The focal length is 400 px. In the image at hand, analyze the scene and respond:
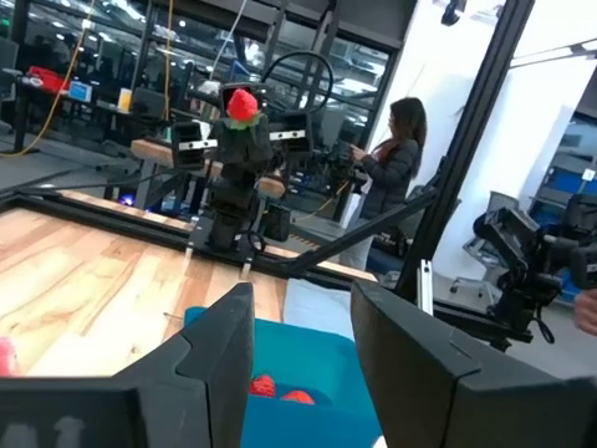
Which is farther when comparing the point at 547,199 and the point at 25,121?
the point at 547,199

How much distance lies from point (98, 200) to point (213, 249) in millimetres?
280

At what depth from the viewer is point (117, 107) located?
3.329 metres

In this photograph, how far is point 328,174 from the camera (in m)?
2.312

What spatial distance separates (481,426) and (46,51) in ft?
15.685

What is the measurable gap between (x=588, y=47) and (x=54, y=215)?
3.971 meters

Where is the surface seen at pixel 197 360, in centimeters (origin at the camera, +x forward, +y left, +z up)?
(6.2, 1.6, -2.2)

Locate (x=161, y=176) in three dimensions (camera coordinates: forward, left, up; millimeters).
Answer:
(2180, 765, 266)

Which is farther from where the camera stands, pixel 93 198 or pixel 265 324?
pixel 93 198

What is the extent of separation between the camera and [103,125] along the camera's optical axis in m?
3.542

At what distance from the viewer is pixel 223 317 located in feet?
0.260

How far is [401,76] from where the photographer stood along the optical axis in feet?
13.770

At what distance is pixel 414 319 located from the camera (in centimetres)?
8.1

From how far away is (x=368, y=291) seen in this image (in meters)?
0.097

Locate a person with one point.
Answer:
(397, 142)

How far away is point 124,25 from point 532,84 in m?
3.873

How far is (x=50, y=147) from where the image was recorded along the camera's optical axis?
11.977 ft

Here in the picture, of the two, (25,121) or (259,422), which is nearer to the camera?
(259,422)
